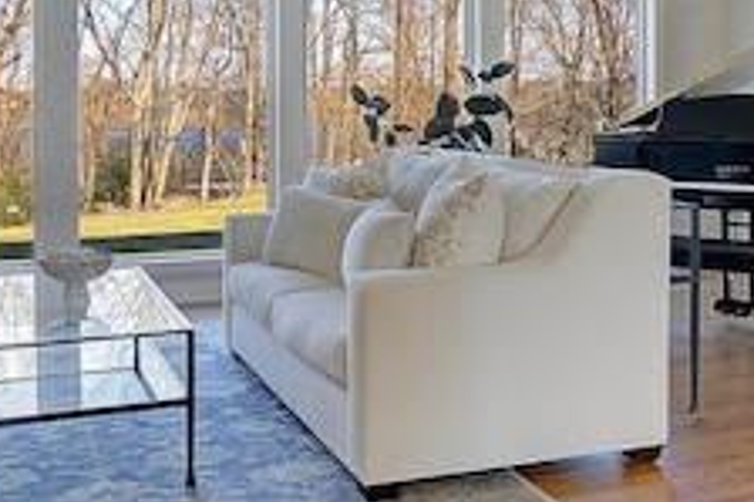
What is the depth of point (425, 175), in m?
3.855
